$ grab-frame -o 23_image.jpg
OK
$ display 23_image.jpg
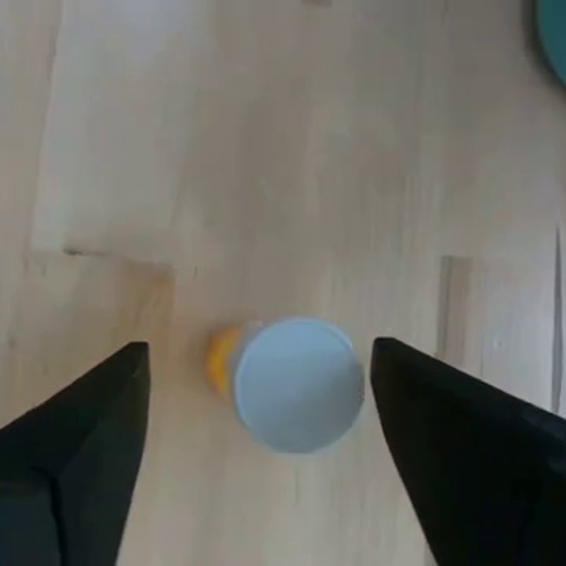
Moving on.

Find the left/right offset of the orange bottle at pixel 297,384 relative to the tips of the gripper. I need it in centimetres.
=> 0.3 centimetres to the right
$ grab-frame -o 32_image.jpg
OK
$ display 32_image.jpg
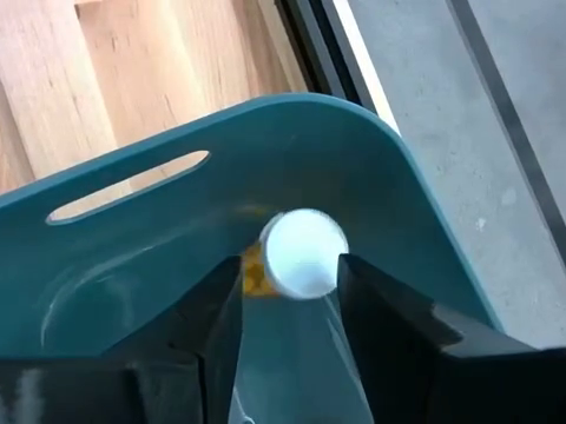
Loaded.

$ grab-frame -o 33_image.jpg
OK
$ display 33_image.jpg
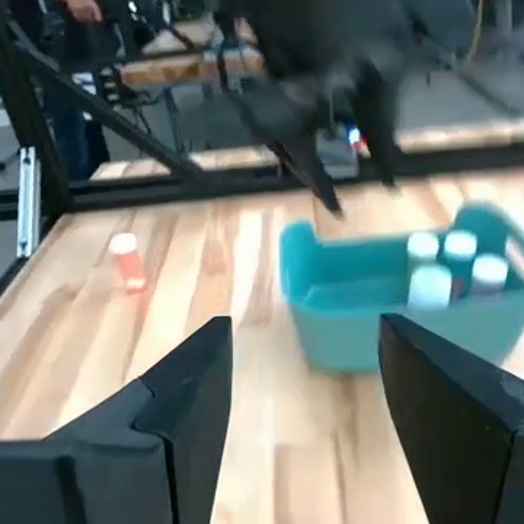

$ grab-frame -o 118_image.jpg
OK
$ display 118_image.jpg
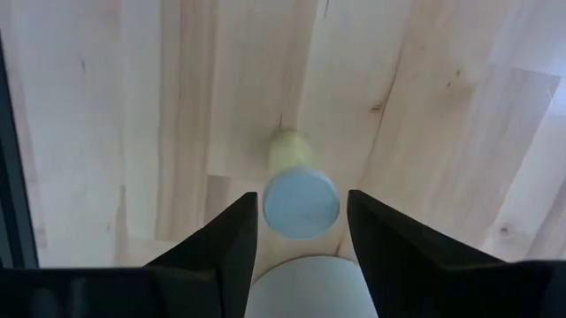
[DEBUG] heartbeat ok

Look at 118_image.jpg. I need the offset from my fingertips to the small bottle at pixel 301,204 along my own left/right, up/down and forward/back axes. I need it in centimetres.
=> 0.4 centimetres to the left, 0.8 centimetres up, 1.3 centimetres back
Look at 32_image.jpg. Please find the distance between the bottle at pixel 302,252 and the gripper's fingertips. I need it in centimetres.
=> 0.6 centimetres
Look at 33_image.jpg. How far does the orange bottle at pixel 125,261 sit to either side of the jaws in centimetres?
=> 16.4 centimetres to the left
